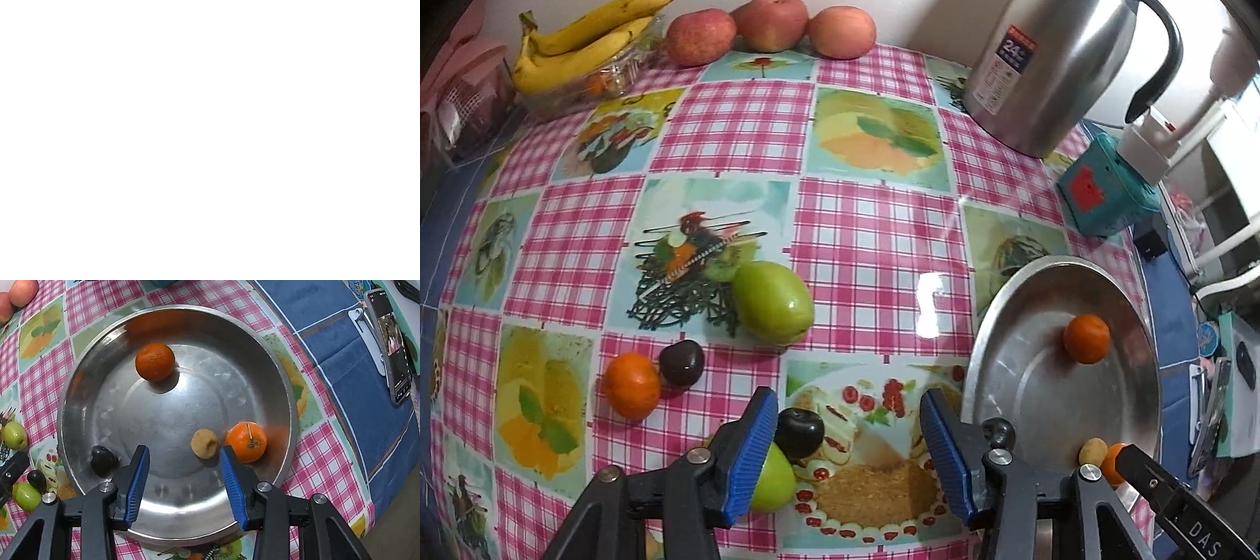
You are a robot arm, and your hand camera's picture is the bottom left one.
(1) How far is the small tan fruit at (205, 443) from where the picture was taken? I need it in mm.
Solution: 167
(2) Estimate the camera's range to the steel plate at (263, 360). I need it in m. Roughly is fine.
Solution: 0.17
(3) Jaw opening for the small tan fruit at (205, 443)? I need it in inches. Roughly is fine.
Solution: 1
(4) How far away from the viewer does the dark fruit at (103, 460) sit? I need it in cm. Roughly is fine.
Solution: 18
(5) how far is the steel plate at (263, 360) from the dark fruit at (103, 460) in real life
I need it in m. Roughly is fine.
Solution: 0.19
